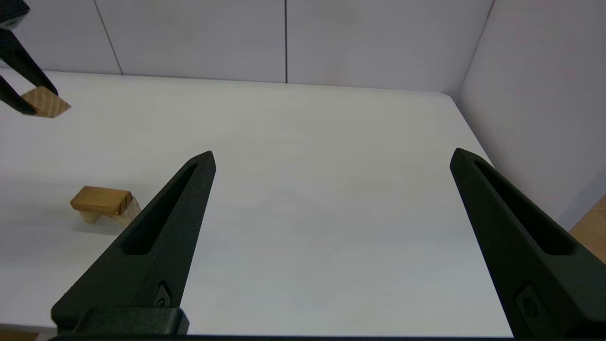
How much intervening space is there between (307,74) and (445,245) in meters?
0.476

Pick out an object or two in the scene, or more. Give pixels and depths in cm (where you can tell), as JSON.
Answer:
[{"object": "paler arched building block", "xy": [127, 212]}, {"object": "slab", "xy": [101, 199], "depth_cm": 36.0}]

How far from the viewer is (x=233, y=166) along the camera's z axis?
475mm

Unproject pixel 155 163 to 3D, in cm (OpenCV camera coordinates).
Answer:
(-23.3, -1.4, 48.1)

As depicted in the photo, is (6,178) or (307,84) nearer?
(6,178)

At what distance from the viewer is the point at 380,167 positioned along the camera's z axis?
0.481 meters

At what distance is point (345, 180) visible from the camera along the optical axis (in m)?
0.455

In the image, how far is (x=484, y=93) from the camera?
22.95 inches

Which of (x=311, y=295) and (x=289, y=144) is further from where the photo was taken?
(x=289, y=144)

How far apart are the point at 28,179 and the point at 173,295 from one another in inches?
20.43

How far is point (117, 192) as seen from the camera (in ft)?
1.205

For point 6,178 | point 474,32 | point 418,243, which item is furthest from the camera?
point 474,32

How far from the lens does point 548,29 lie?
0.434m

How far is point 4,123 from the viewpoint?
568 millimetres

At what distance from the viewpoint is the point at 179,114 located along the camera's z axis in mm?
600

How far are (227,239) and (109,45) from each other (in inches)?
23.39

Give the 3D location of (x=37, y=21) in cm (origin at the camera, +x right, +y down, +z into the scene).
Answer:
(-57.8, -32.7, 66.1)

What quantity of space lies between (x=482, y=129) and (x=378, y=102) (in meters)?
0.208
